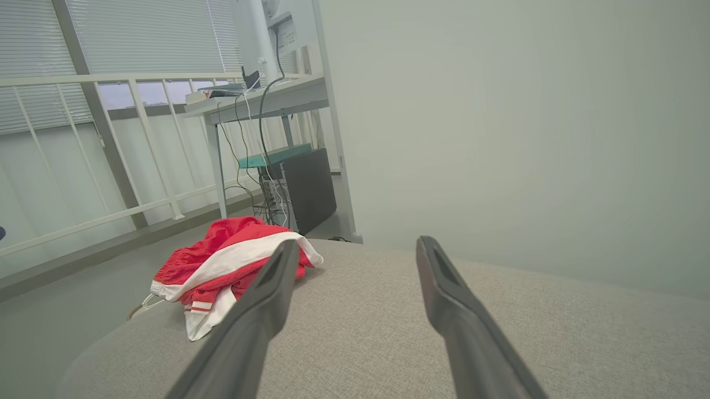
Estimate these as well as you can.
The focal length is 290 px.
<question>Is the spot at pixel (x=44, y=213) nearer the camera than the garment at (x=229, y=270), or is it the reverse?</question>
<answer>the garment at (x=229, y=270)</answer>
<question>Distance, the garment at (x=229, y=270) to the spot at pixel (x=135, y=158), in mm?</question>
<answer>2363 millimeters</answer>
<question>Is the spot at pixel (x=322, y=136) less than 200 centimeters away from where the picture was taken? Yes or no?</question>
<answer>no</answer>
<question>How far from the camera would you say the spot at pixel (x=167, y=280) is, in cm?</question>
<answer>39.1 centimeters</answer>
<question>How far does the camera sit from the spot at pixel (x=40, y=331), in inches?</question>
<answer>51.5 inches</answer>
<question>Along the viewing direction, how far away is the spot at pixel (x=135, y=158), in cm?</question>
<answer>219.1 centimeters</answer>
